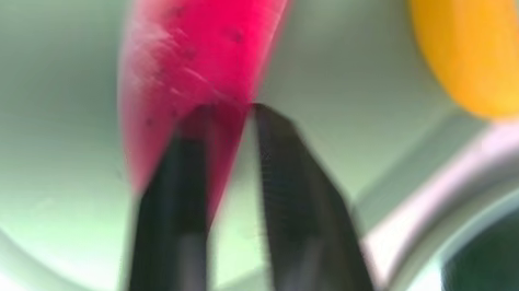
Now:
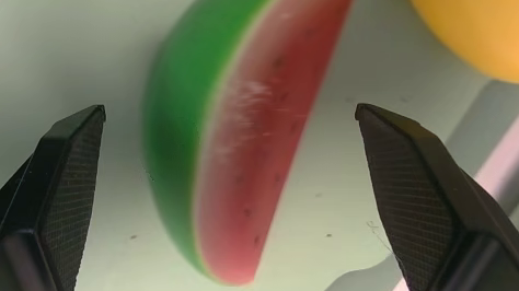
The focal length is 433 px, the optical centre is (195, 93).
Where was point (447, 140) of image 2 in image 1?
[406, 150]
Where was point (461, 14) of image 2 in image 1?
[451, 45]
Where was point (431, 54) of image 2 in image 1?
[414, 73]
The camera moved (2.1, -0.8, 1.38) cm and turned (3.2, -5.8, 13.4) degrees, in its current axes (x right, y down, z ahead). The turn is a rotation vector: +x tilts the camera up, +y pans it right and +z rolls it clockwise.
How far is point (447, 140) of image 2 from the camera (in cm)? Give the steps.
Match in image 1: (406, 150)
Lens distortion: small
With the camera's turn undone = (406, 150) rotated by (-3.2, 5.8, -13.4) degrees = (475, 119)
Disparity in x = 475 - 447 = 28 px
Pixels from centre = 475 - 195 = 280 px
Depth = (focal length * move right - pixels from centre * move ahead) / disparity = (433 * 2.1 - 280 * 1.38) / 28 = (909.3 - 386.4) / 28 = 522.9 / 28 = 18.7 cm
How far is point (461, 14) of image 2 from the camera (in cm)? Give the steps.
Match in image 1: (451, 45)
Lens distortion: small
With the camera's turn undone = (451, 45) rotated by (-3.2, 5.8, -13.4) degrees = (494, 0)
Disparity in x = 494 - 461 = 33 px
Pixels from centre = 494 - 195 = 299 px
Depth = (focal length * move right - pixels from centre * move ahead) / disparity = (433 * 2.1 - 299 * 1.38) / 33 = (909.3 - 412.62) / 33 = 496.68 / 33 = 15.1 cm
